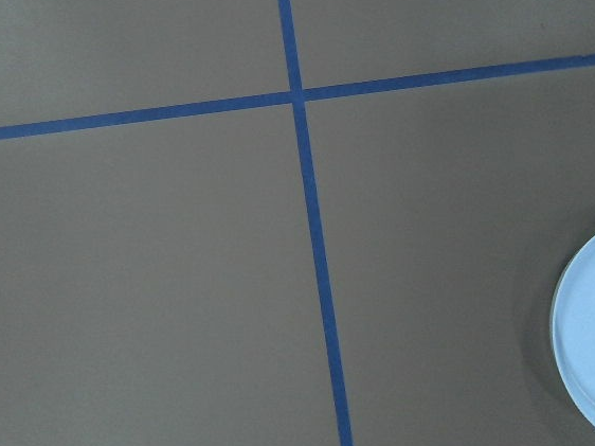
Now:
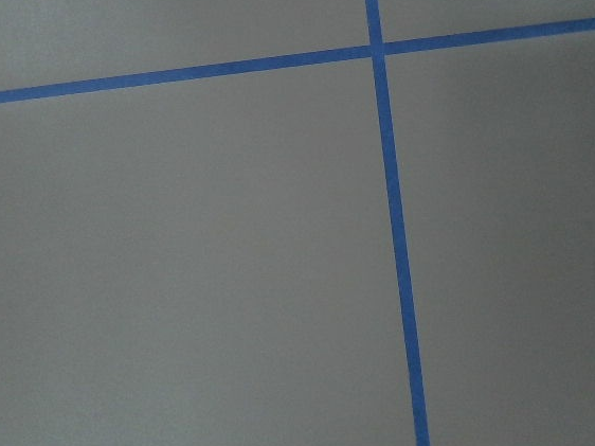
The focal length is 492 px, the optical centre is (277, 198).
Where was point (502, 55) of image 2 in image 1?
[417, 100]
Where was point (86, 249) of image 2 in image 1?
[3, 301]
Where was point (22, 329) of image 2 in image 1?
out of view
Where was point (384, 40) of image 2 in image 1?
[304, 87]
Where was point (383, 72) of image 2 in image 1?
[303, 117]
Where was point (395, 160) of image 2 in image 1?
[316, 204]
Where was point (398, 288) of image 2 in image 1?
[322, 332]
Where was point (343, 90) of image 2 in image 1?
[264, 135]
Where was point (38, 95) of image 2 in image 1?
out of view
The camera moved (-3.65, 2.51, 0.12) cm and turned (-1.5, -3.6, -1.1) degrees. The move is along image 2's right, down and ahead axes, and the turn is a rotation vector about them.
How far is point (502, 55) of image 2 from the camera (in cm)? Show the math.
Match in image 1: (417, 100)
Lens distortion: small
Without the rotation = (417, 100) rotated by (1.5, 3.6, 1.1) degrees = (454, 87)
Shift in x = 454 - 502 = -48 px
Pixels from centre = 454 - 277 = 177 px
Depth = (focal length * move right - pixels from centre * move ahead) / shift = (492 * (-3.65) - 177 * 0.12) / (-48) = (-1795.8 - 21.24) / (-48) = -1817.04 / (-48) = 37.9 cm
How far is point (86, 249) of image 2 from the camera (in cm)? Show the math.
Match in image 1: (3, 301)
Lens distortion: small
Without the rotation = (3, 301) rotated by (1.5, 3.6, 1.1) degrees = (42, 280)
Shift in x = 42 - 86 = -44 px
Pixels from centre = 42 - 277 = -235 px
Depth = (focal length * move right - pixels from centre * move ahead) / shift = (492 * (-3.65) - (-235) * 0.12) / (-44) = (-1795.8 - (-28.2)) / (-44) = -1767.6 / (-44) = 40.2 cm
